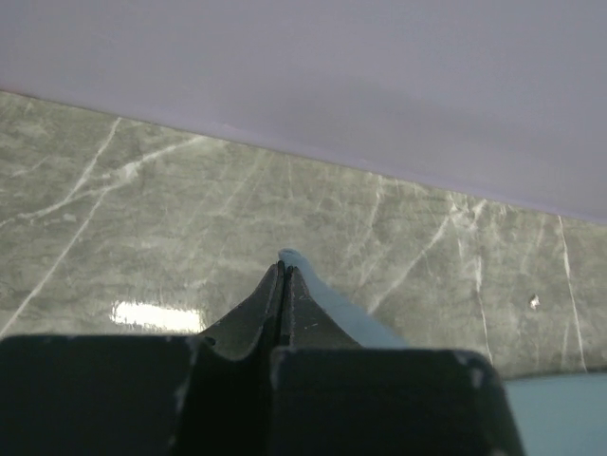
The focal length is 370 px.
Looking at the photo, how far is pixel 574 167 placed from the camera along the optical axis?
0.950ft

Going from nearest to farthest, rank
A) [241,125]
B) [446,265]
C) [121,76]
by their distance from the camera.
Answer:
[121,76] → [241,125] → [446,265]

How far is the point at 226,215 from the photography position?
0.976 ft

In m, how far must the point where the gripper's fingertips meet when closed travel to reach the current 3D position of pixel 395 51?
0.139

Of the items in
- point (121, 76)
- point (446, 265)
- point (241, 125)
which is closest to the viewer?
point (121, 76)

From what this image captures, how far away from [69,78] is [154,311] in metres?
0.185

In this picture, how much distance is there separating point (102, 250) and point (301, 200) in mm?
157

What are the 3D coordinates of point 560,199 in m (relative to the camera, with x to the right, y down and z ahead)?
(0.246, -0.029, 0.351)

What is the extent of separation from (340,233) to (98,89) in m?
0.222

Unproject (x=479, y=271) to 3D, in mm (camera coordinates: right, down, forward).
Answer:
(160, 37, 334)

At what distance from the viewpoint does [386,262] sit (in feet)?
1.040

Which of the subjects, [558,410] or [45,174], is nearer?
[45,174]

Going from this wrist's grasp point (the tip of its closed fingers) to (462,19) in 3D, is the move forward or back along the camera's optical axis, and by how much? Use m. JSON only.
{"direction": "forward", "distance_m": 0.027}

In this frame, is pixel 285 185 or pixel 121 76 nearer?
pixel 121 76

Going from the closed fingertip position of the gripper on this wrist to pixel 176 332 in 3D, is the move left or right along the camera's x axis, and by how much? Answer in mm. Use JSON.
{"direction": "left", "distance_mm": 86}

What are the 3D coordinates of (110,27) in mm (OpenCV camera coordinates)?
(-113, -120, 217)

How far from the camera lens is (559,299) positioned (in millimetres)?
345

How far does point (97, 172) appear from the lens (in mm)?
284

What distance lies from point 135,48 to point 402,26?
16.3 cm

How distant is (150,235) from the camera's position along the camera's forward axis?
282 millimetres

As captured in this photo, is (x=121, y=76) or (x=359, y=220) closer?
(x=121, y=76)

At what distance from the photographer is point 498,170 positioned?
0.314 m

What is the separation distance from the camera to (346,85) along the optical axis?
23.6cm

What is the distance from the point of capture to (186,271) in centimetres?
28.2

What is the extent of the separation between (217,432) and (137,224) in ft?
0.866

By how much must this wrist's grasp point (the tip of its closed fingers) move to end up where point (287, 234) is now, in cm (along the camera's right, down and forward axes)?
(-0.6, -1.5, 15.5)

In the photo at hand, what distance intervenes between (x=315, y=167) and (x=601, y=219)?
0.301 meters
